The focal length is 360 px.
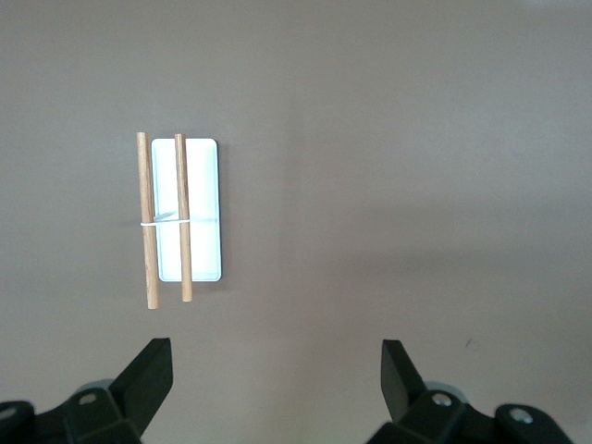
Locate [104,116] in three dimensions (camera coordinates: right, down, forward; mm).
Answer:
(-323, -183, 591)

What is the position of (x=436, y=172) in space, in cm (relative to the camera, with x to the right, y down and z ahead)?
(23.6, -9.2, 61.4)

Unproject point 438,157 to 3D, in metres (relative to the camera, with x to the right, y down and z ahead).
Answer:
(0.239, -0.117, 0.611)

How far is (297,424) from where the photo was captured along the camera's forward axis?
671 mm

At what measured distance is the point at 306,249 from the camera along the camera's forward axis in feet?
2.06

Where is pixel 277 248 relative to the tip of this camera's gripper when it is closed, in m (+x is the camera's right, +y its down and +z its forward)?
(-0.026, -0.023, 0.461)

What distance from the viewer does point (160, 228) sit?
0.61 metres

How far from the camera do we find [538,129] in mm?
608

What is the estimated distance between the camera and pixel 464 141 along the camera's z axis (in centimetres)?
60.8

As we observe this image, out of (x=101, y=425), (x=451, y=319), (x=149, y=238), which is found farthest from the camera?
(x=451, y=319)

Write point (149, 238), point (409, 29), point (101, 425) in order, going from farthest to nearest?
1. point (409, 29)
2. point (149, 238)
3. point (101, 425)

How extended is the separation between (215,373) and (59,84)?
0.56 m

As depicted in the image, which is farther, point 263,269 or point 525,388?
point 525,388

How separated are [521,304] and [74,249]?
803 millimetres

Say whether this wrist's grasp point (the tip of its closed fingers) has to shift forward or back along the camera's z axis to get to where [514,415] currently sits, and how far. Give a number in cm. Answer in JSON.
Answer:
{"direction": "back", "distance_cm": 6.7}

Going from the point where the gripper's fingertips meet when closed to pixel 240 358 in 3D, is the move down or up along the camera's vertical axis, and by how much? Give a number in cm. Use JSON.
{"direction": "down", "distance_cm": 17.9}

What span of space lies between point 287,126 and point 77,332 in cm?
52.3

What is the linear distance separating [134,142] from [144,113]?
0.05 meters

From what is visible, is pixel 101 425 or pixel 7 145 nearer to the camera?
pixel 101 425

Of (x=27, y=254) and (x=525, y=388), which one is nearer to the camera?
(x=27, y=254)

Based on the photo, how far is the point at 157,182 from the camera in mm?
597

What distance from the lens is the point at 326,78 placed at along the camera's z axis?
1.934 ft

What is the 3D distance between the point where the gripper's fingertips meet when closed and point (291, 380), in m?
0.54

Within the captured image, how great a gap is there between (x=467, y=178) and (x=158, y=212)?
0.53 metres

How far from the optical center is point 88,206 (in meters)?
0.61

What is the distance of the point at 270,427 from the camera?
0.67 metres

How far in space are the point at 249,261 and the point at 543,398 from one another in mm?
612
